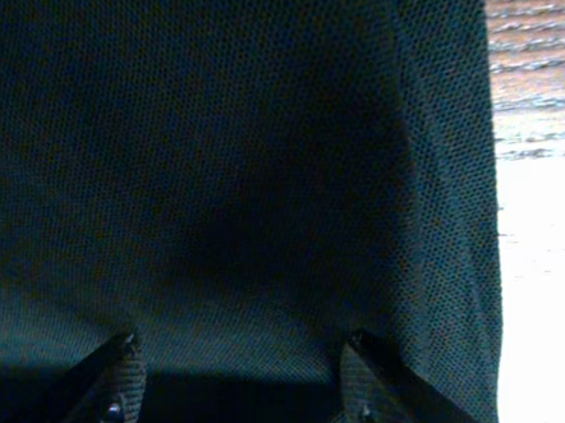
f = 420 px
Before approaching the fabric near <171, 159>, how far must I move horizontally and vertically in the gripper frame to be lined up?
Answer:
Left: 0.5 inches, then up: 1.8 inches
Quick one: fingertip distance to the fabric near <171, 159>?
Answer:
Around 1.9 inches
